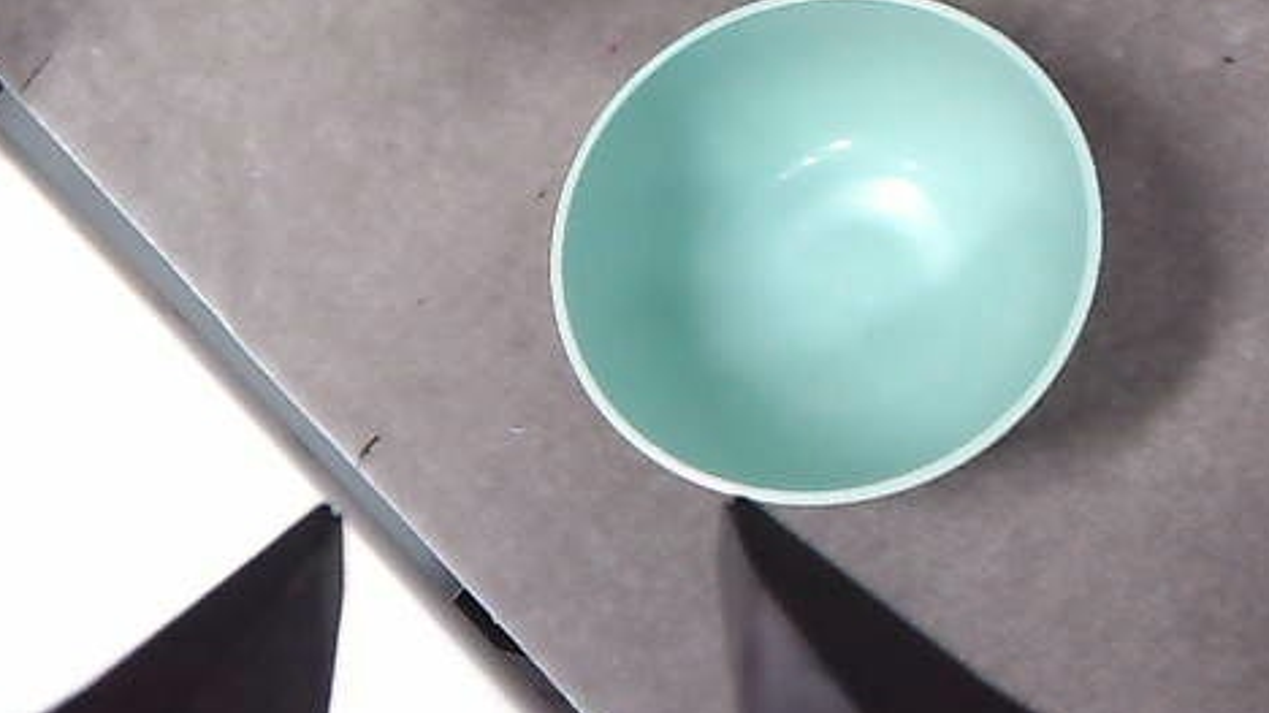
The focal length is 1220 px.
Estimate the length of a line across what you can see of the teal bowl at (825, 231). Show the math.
True size ≈ 11.6 cm
Edges: (554, 246), (1099, 246)
Apparent size = 1099 - 554 = 545 px
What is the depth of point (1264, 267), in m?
0.28
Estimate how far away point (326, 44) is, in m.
0.41
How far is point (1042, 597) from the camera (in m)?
0.28
